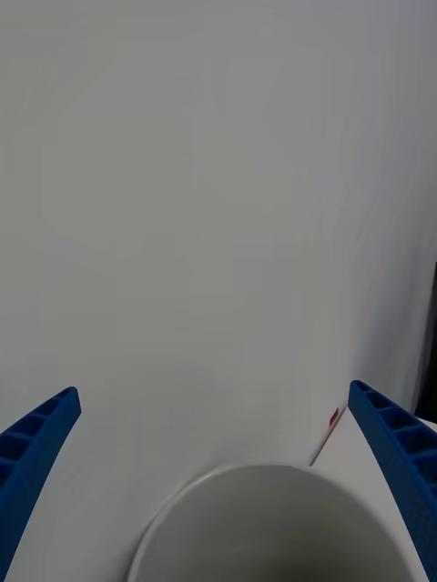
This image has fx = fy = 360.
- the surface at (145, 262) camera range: 9.6 in
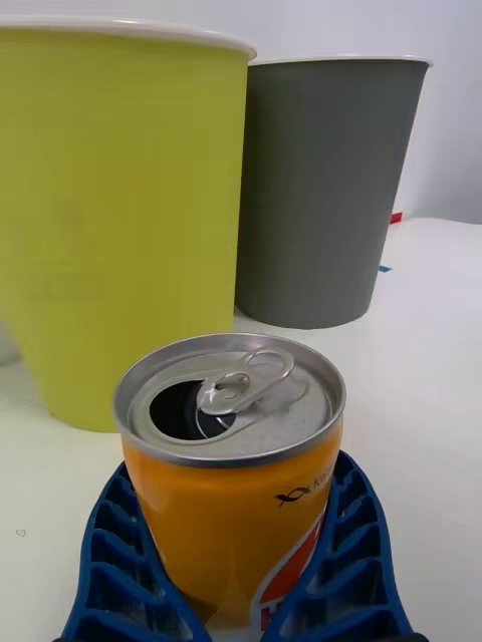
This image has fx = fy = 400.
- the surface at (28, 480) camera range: 9.5 in
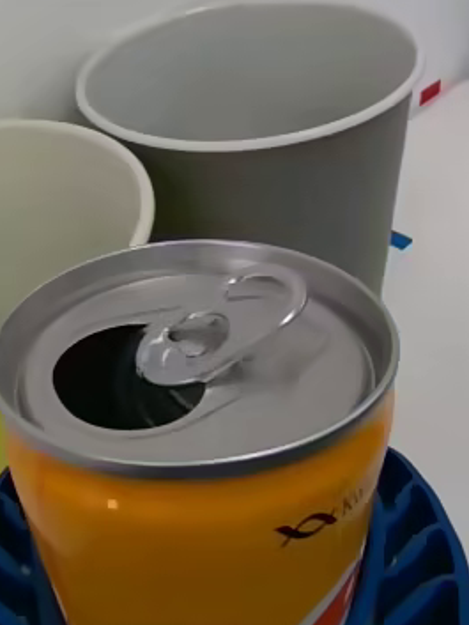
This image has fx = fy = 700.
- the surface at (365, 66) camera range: 18.0 in
